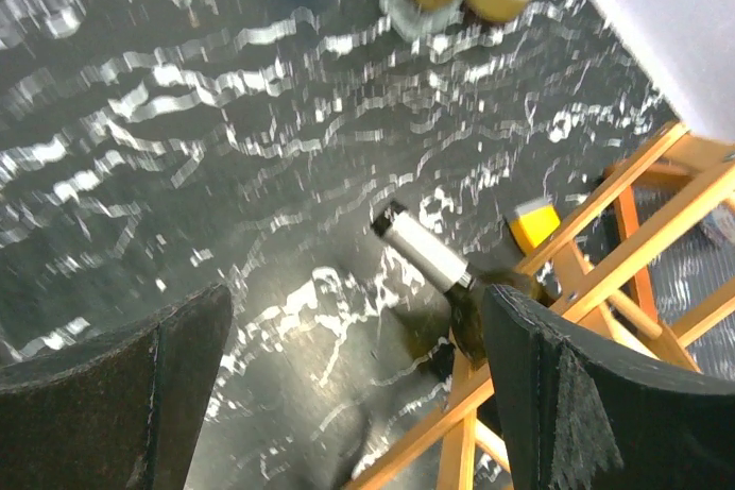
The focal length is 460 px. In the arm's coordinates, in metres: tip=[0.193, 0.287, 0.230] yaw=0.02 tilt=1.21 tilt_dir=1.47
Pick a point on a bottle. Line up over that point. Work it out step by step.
Bottle: at (431, 11)
Where the gripper would land: (284, 350)
Error right in the image ≈ 0.117 m
Error up in the image ≈ 0.312 m
Image right, in the arm's axes = (cos(yaw), sin(yaw)) = (cos(0.02), sin(0.02)) = (1.000, 0.020)
Image up, in the arm's axes = (-sin(yaw), cos(yaw)) = (-0.020, 1.000)
Move = error right × image right + error up × image up = 0.117 × (1.000, 0.020) + 0.312 × (-0.020, 1.000) = (0.111, 0.314) m
Target = tip + move = (0.193, 0.287) + (0.111, 0.314) = (0.304, 0.601) m
Length of the move = √(0.111² + 0.314²) = 0.333 m
Lined up already (within 0.02 m)? 0.333 ≥ 0.02, so no
